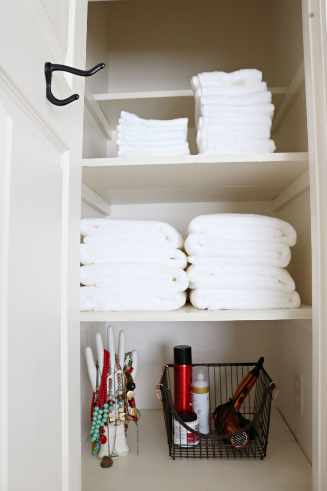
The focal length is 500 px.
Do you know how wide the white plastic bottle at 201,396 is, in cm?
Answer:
Something like 4.2 centimeters.
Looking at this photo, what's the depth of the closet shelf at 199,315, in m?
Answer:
Around 1.089 meters.
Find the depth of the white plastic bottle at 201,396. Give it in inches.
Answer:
49.0 inches, roughly.
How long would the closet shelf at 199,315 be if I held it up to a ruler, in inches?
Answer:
About 20.0 inches, I think.
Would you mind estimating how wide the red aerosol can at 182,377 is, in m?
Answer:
Around 0.044 meters across.
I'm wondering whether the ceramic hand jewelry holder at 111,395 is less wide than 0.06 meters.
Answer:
No
